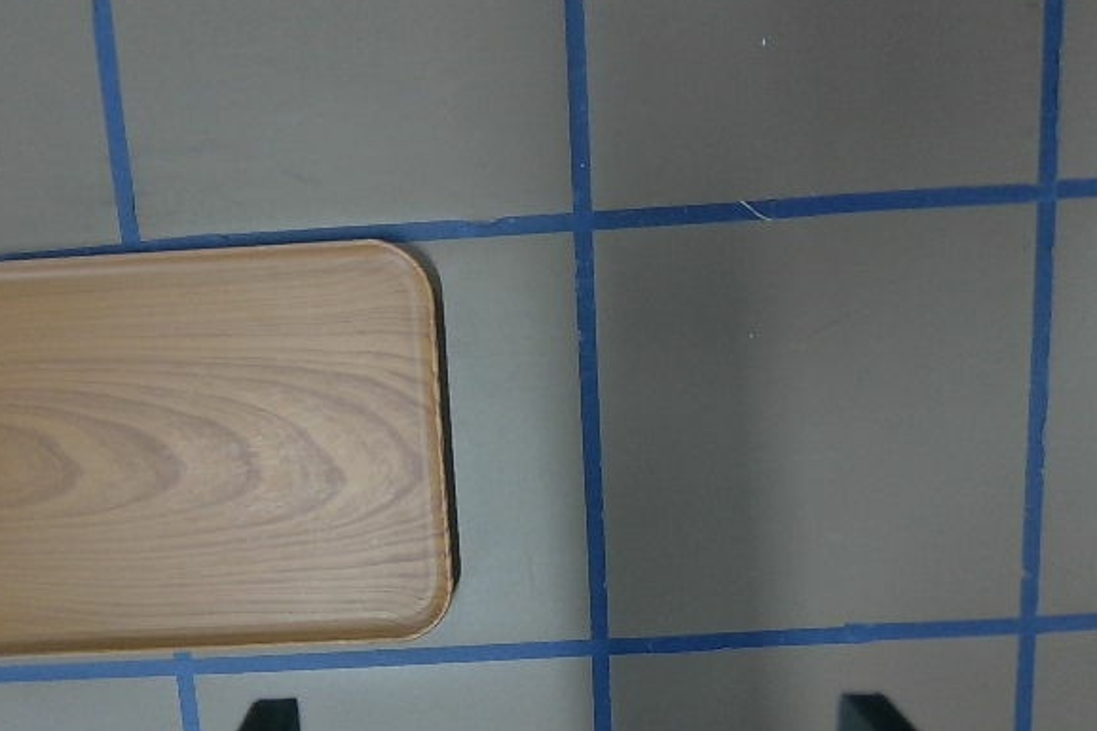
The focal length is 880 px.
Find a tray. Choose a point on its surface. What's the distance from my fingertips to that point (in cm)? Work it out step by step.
Where the fingertips would meet: pixel (563, 717), depth ≈ 16.0 cm
Tray: pixel (154, 450), depth ≈ 49.3 cm
Forward = object depth - fingertip depth = 49.3 - 16.0 = 33.3 cm
Right of the fingertips ≈ -20.3 cm
Down from the fingertips ≈ -3.0 cm
Distance = sqrt(forward^2 + right^2 + down^2) = sqrt(33.3^2 + (-20.3)^2 + (-3.0)^2) = 39.1 cm
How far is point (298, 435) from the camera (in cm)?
49.0
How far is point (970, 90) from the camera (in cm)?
45.3
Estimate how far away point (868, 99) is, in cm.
45.5
